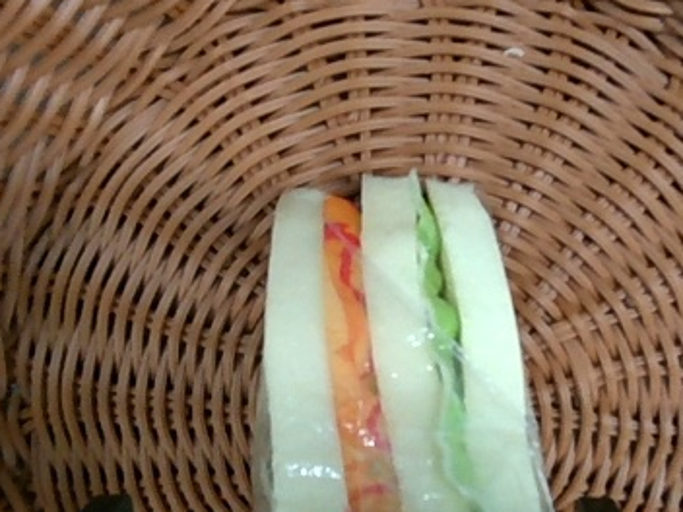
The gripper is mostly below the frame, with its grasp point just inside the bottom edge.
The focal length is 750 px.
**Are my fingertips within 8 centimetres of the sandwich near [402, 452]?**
Yes.

